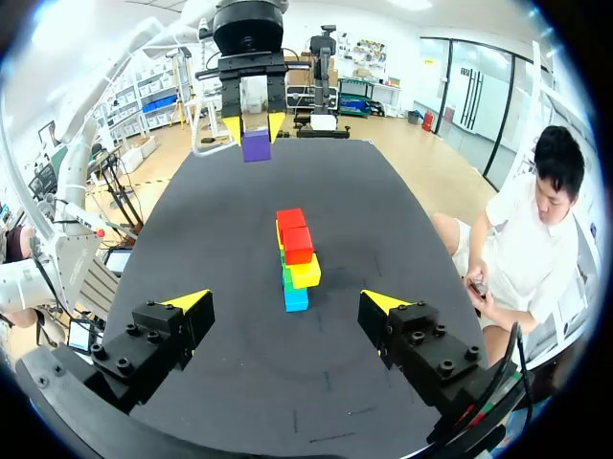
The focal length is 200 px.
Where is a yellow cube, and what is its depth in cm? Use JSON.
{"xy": [305, 274], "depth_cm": 22.1}
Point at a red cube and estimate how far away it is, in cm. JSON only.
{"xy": [299, 244], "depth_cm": 21.4}
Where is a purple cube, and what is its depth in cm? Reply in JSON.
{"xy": [256, 141], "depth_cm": 20.8}
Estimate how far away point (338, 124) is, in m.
3.09
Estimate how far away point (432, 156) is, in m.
2.44
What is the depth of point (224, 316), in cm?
26.3
